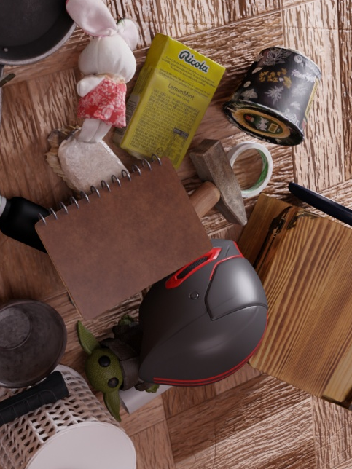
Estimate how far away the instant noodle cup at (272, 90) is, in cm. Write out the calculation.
Edge pixels: (285, 48), (260, 139)
Actual size ≈ 14.9 cm
Size in pixels = √((285 - 260)² + (139 - 48)²) = 94 px
Focal length ≈ 670 px
Depth = focal length · actual size / size in pixels = 670 · 14.9 / 94 = 106.2 cm
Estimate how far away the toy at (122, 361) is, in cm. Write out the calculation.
Edge pixels: (78, 321), (120, 420)
Actual size ≈ 17.9 cm
Size in pixels = √((120 - 78)² + (420 - 321)²) = 108 px
Depth = focal length · actual size / size in pixels = 670 · 17.9 / 108 = 111.0 cm
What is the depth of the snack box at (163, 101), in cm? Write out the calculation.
Edge pixels: (192, 49), (139, 159)
Actual size ≈ 18.6 cm
Size in pixels = √((192 - 139)² + (159 - 49)²) = 122 px
Depth = focal length · actual size / size in pixels = 670 · 18.6 / 122 = 102.1 cm
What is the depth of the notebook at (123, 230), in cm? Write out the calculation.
Edge pixels: (58, 274), (190, 199)
Actual size ≈ 22.1 cm
Size in pixels = √((190 - 58)² + (274 - 199)²) = 152 px
Depth = focal length · actual size / size in pixels = 670 · 22.1 / 152 = 97.4 cm
